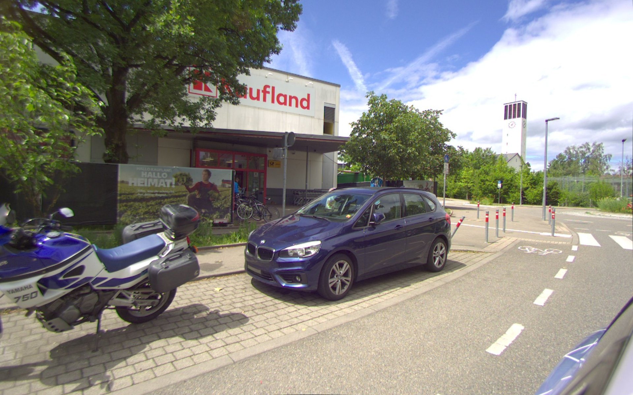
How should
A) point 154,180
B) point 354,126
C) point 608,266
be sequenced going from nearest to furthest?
point 608,266 < point 154,180 < point 354,126

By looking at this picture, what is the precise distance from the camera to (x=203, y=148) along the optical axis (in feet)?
70.7

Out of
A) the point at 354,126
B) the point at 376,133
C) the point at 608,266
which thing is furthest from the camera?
the point at 354,126

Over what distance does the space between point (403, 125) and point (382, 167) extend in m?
2.51

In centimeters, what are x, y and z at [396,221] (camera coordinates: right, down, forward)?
(140, 43, 542)

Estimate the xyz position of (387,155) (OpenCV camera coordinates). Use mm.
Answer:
(3957, -1958, 17271)

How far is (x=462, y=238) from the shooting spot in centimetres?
1010

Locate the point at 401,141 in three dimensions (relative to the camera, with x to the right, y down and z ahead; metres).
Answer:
(5.04, -2.89, 18.58)

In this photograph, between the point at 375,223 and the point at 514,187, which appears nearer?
the point at 375,223

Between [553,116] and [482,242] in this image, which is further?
[553,116]

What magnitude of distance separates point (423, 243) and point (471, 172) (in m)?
52.1

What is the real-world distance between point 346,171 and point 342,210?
96.5ft

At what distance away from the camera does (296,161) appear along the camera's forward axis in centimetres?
2712

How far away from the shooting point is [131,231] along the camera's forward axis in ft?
11.9

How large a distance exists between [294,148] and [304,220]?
21.7 metres

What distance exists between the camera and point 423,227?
5852 millimetres

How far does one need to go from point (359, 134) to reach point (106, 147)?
12754 millimetres

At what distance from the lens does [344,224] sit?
15.5ft

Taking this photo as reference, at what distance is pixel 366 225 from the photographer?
5019mm

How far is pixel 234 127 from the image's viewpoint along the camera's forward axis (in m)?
24.5

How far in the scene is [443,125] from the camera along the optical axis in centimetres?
2656

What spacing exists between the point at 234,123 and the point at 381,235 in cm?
2133

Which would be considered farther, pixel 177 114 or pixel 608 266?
pixel 177 114
